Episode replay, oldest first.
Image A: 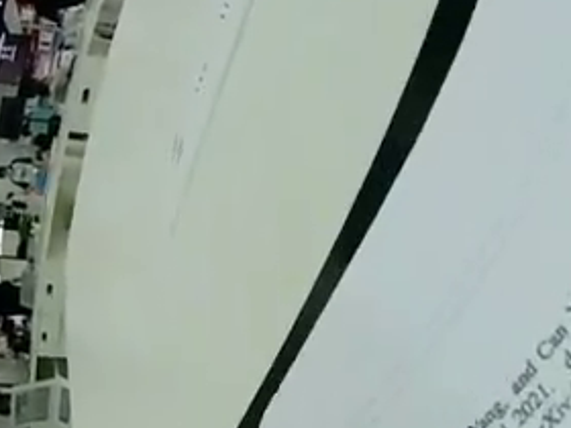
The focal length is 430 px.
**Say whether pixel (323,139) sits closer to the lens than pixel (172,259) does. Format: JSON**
{"answer": true}

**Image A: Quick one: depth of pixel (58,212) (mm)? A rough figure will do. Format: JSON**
{"answer_mm": 2330}

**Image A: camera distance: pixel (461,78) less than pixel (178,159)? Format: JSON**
{"answer": true}

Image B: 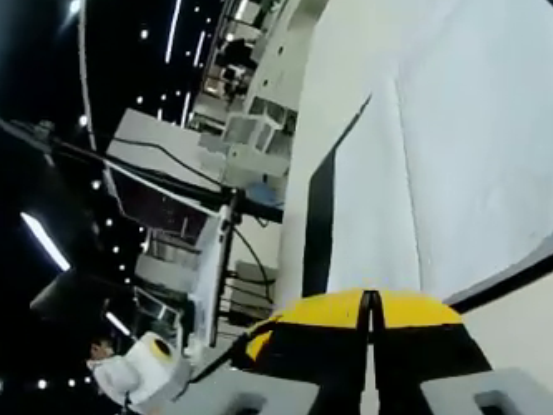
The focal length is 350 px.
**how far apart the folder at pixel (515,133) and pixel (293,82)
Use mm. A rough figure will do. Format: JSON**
{"answer_mm": 2728}

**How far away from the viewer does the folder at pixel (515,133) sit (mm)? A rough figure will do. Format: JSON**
{"answer_mm": 178}

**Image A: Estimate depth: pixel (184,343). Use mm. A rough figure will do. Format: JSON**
{"answer_mm": 193}

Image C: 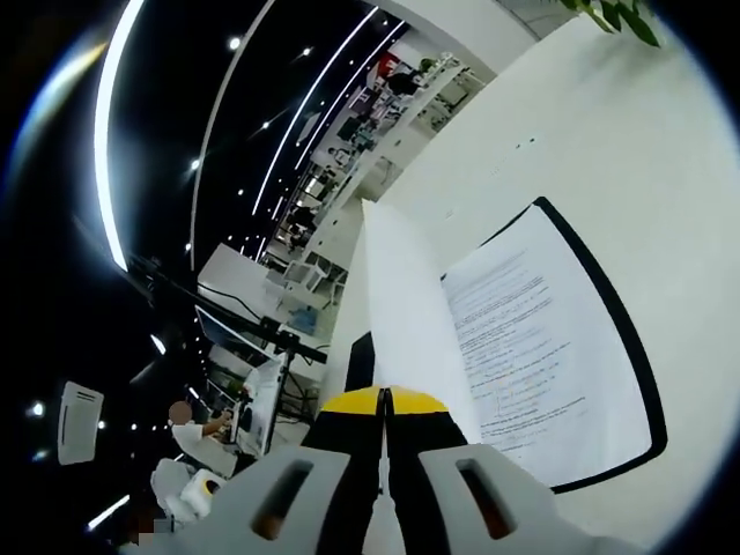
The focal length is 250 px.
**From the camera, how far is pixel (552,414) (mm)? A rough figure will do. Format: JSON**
{"answer_mm": 138}

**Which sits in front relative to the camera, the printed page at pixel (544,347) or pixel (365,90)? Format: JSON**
{"answer": "printed page at pixel (544,347)"}

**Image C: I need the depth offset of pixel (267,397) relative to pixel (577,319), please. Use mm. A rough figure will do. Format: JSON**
{"answer_mm": 368}

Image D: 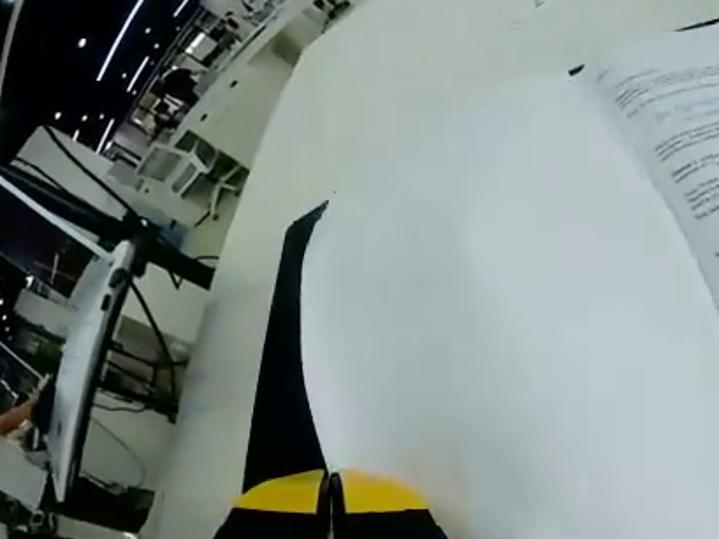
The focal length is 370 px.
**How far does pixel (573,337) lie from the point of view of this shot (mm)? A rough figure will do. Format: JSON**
{"answer_mm": 135}

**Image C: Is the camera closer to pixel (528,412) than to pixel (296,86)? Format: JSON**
{"answer": true}

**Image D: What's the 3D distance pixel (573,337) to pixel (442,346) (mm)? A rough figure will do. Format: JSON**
{"answer_mm": 68}

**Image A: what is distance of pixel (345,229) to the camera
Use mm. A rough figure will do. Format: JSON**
{"answer_mm": 109}

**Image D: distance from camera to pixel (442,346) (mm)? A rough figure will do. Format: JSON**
{"answer_mm": 181}

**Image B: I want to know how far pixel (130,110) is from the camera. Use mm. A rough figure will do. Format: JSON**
{"answer_mm": 4922}

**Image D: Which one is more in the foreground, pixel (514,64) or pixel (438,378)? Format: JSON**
{"answer": "pixel (438,378)"}

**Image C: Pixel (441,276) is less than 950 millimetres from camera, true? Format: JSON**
{"answer": true}

